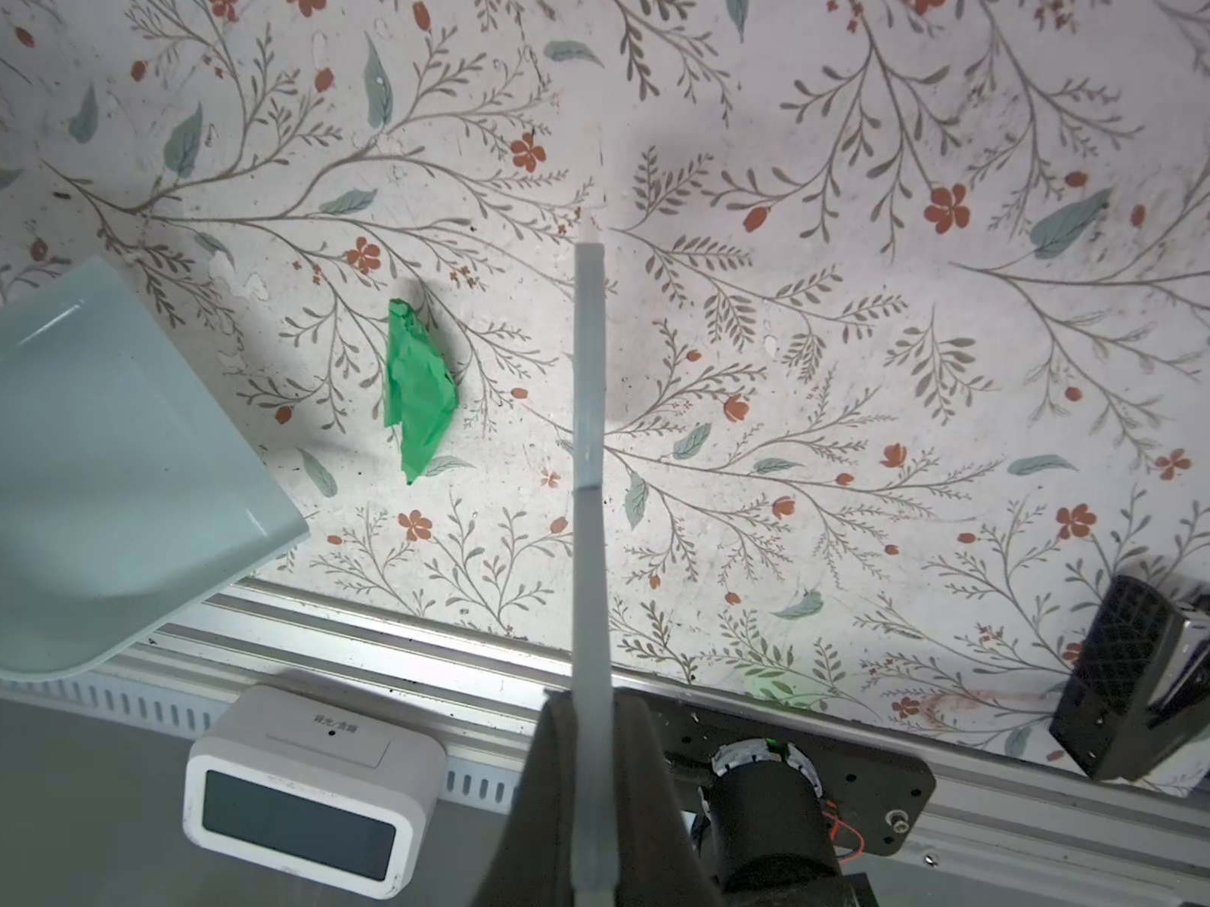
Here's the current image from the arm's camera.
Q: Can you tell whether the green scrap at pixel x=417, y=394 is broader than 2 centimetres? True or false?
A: True
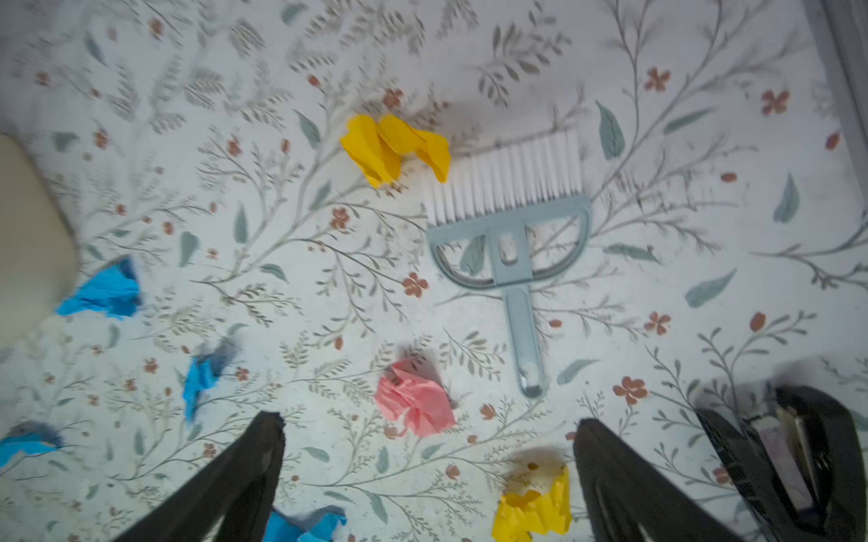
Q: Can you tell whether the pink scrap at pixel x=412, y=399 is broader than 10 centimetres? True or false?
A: False
